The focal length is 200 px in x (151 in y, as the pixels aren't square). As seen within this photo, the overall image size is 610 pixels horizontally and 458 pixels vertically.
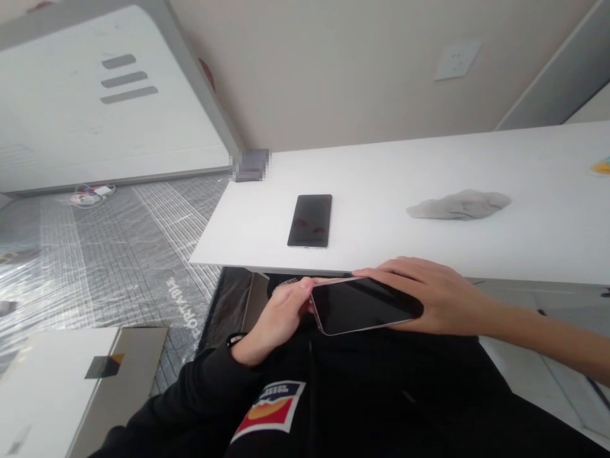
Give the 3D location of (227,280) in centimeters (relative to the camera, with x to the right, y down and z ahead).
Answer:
(-21.9, 19.4, 54.4)

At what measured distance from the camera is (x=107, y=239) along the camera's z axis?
2.324ft

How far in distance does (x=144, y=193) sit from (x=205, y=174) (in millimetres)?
317

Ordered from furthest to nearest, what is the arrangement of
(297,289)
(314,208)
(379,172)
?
(379,172) > (314,208) > (297,289)

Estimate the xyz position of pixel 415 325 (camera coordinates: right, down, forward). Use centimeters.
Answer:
(11.8, 13.8, 22.7)

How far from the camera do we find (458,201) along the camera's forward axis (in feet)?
1.23

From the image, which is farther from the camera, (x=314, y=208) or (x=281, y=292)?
(x=314, y=208)

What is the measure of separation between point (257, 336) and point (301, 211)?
277mm

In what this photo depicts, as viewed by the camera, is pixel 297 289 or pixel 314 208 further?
pixel 314 208

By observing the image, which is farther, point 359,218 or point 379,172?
point 379,172

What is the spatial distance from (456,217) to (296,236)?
0.27m

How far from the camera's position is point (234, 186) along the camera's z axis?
514 mm

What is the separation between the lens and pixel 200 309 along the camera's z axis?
473 mm

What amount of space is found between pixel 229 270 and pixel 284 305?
0.38m

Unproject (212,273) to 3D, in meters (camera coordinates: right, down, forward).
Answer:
(-0.260, 0.166, 0.537)

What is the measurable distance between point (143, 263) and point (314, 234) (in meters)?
0.61

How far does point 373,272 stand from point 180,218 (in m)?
0.74

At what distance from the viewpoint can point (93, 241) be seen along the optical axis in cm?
70.9

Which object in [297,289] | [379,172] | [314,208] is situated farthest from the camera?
[379,172]

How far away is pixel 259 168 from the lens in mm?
529

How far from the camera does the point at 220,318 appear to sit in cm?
50.8

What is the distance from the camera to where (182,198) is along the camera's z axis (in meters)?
0.80

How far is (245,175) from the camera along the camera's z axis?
52.3 cm
